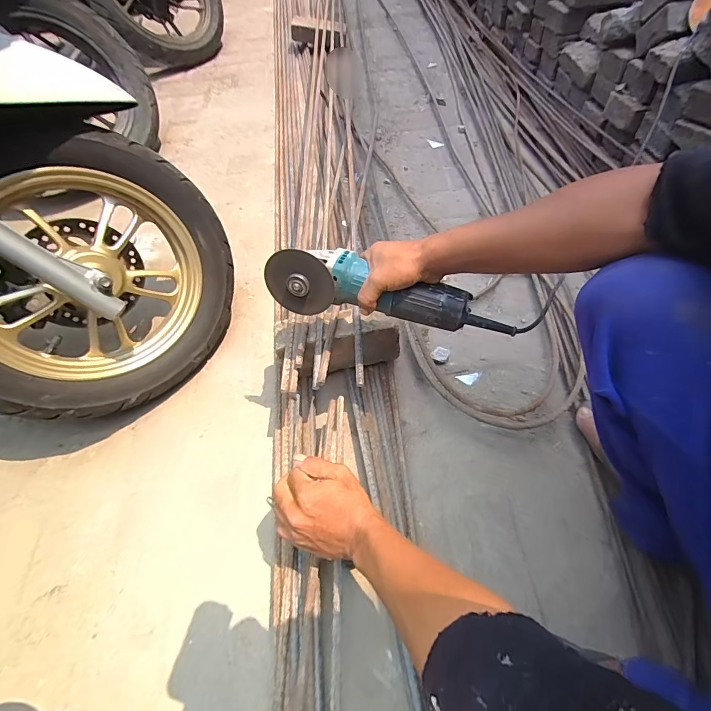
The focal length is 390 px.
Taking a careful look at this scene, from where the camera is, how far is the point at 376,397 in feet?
2.362

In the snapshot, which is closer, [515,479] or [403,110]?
[515,479]

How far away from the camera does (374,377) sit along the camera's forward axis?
73.4 centimetres

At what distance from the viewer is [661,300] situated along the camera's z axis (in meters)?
0.282

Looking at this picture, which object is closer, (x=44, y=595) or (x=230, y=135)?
(x=44, y=595)

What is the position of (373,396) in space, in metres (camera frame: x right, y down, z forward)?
(0.036, 0.071, 0.722)

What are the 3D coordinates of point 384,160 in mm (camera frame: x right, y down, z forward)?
(86, -564, 1071)

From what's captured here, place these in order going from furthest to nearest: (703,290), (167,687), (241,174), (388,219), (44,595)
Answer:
(241,174)
(388,219)
(44,595)
(167,687)
(703,290)

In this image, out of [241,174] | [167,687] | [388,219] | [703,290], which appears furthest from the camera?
[241,174]

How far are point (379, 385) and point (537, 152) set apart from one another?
839 mm

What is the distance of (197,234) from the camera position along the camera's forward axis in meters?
0.718

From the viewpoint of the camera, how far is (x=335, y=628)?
493 millimetres

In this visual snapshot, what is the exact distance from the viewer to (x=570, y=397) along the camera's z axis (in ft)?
2.136

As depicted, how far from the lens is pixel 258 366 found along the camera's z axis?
0.794 m

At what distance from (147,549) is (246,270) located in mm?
562

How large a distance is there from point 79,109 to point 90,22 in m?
0.699

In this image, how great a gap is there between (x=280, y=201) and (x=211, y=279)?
38.5 centimetres

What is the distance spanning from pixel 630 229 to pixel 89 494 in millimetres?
857

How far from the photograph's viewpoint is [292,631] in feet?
1.745

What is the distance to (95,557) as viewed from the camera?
666 millimetres

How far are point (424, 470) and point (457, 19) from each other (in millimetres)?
1743

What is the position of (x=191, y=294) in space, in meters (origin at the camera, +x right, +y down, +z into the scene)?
(-0.301, -0.119, 0.746)

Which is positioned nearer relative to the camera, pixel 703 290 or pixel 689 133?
pixel 703 290
